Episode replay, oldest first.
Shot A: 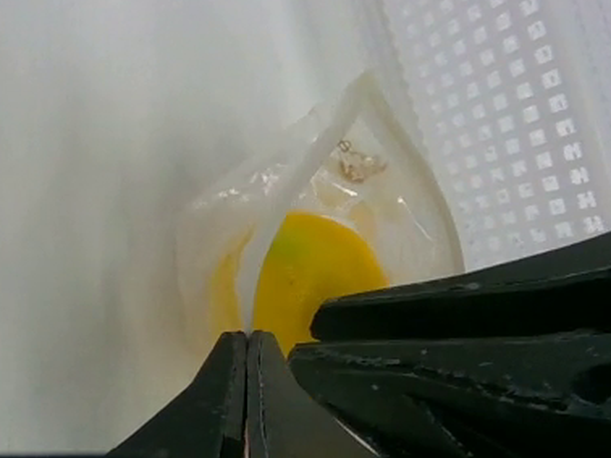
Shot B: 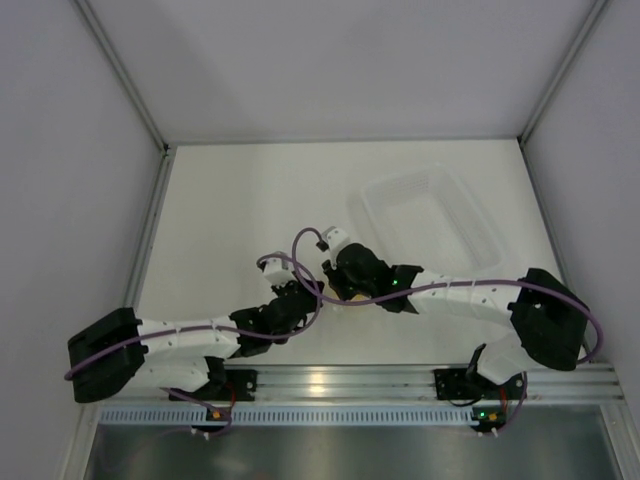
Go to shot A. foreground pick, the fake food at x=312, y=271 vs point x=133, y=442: Point x=133, y=442.
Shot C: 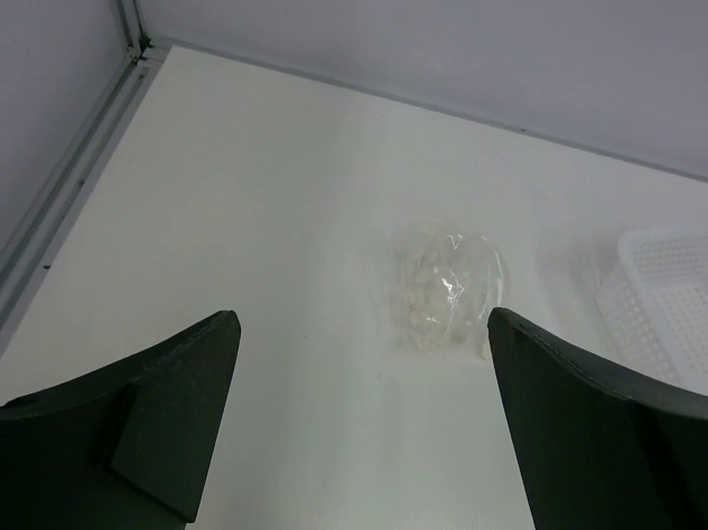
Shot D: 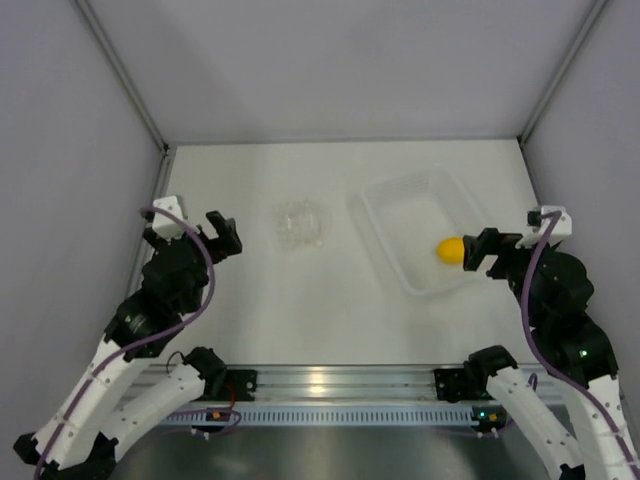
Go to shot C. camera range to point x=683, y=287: 59.5cm.
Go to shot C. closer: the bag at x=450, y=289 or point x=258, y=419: Point x=258, y=419.
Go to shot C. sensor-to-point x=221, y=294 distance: 46.6cm.
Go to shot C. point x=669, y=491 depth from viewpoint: 6.2cm.
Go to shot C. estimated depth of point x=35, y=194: 50.0cm.
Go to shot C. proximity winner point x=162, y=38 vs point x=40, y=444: Point x=40, y=444.
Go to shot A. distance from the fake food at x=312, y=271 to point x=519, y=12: 15.9cm.
